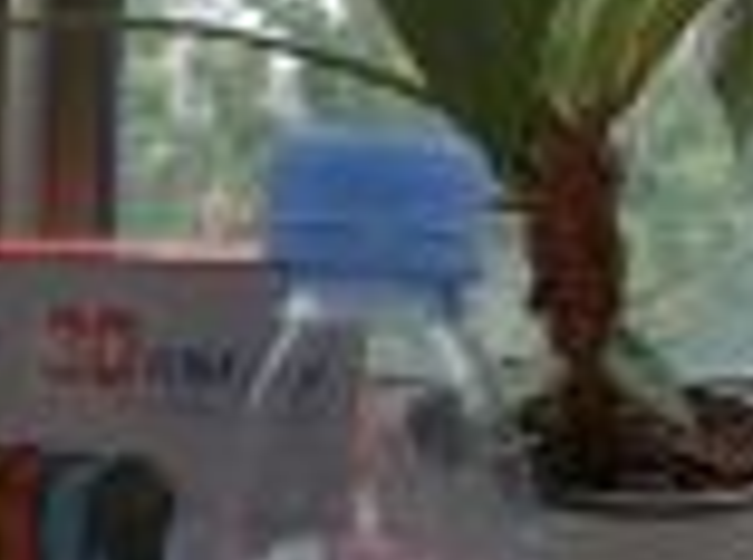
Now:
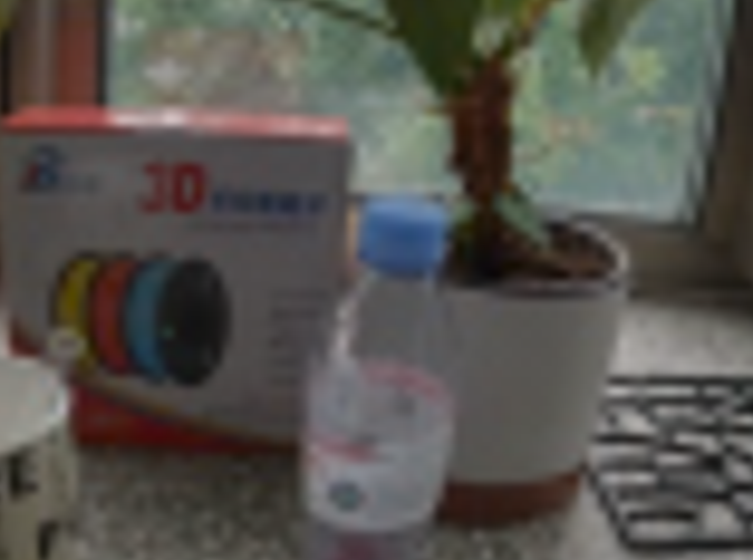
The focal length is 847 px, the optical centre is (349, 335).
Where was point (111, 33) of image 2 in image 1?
[114, 168]
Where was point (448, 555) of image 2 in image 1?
out of view
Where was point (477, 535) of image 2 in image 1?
out of view
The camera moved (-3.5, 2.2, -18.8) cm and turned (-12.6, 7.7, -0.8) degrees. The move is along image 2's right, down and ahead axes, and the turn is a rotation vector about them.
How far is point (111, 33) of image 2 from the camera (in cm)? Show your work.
Same point in image 1: (114, 168)
Lens distortion: too large to triangulate
Depth by eye ~ 75.5 cm
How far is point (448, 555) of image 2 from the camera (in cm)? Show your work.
Same point in image 1: out of view, so can't triangulate
Depth by eye ~ 47.0 cm
